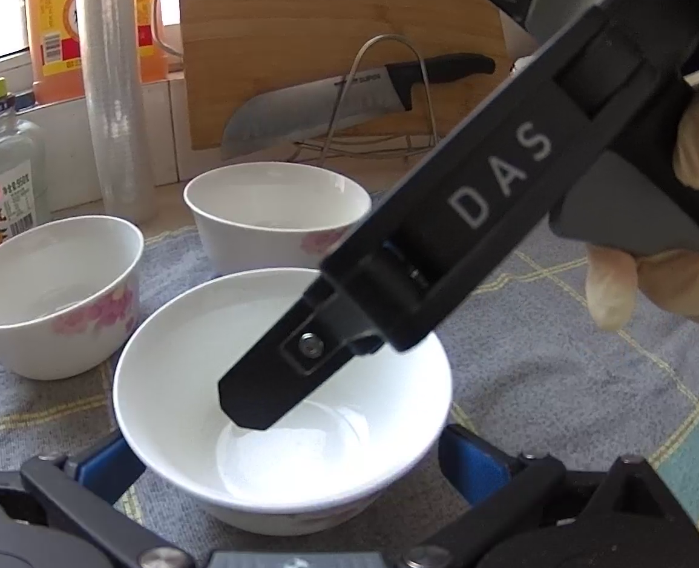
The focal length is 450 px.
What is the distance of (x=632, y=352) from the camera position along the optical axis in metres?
0.249

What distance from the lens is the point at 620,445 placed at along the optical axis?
187 mm

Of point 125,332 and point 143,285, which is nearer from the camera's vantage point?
point 125,332

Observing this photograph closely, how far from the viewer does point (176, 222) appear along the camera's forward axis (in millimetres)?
356

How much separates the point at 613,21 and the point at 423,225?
2.27 inches

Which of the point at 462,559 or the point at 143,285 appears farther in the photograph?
the point at 143,285

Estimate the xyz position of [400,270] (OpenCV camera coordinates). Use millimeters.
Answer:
(8, -2, 69)

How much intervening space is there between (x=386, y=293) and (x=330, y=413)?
116mm

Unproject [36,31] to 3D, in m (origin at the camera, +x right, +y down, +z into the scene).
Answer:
(-0.280, -0.247, 0.298)

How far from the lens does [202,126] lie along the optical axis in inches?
13.69

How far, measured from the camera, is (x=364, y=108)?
0.395 metres

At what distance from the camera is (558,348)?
0.248 metres

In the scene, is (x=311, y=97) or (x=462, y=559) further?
(x=311, y=97)

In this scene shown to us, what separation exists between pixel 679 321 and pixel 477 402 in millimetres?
214

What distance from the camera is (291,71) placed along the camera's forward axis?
0.367 metres

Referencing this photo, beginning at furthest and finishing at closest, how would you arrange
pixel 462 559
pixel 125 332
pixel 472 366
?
pixel 472 366
pixel 125 332
pixel 462 559

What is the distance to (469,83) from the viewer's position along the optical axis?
1.438ft

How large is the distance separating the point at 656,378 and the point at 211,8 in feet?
1.431

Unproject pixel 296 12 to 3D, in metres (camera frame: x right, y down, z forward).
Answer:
(-0.040, -0.249, 0.358)

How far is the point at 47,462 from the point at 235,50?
0.359 m

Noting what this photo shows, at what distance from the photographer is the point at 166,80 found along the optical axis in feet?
1.243

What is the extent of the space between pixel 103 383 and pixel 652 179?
23.7cm

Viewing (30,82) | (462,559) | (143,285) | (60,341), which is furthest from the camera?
(30,82)
